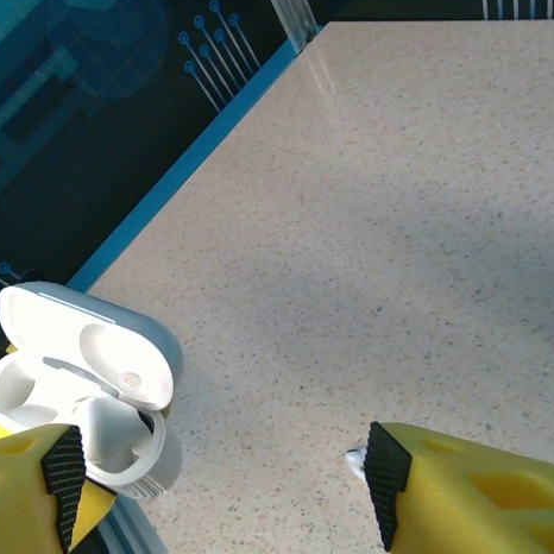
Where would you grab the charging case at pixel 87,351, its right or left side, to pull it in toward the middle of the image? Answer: right
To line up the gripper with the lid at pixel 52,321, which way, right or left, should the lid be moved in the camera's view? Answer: right
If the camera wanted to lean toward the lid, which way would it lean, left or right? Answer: left
